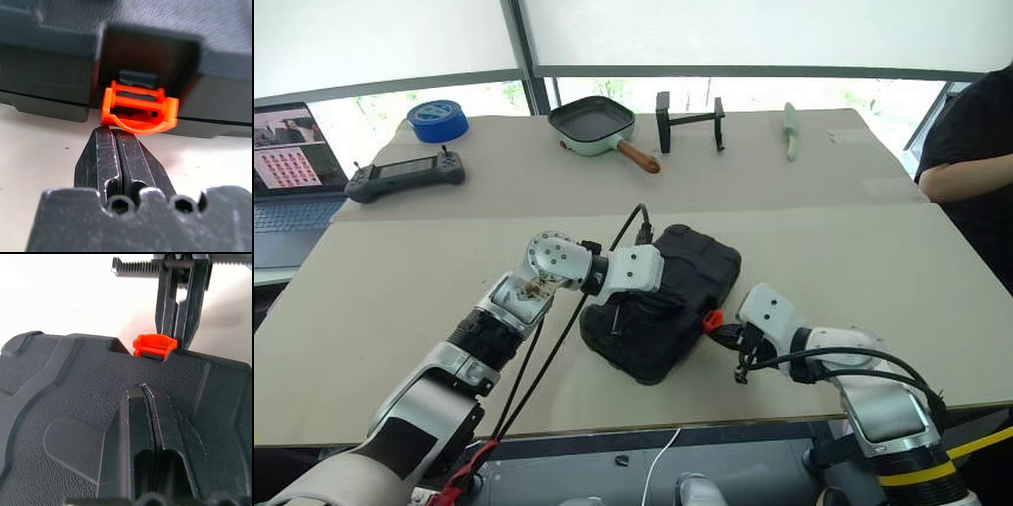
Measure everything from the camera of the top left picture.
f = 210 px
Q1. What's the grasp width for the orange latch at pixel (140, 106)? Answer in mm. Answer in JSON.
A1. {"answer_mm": 19}

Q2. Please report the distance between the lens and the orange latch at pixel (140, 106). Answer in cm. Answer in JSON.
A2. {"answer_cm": 8.2}

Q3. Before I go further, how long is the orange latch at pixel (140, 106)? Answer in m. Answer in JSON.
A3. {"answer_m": 0.029}

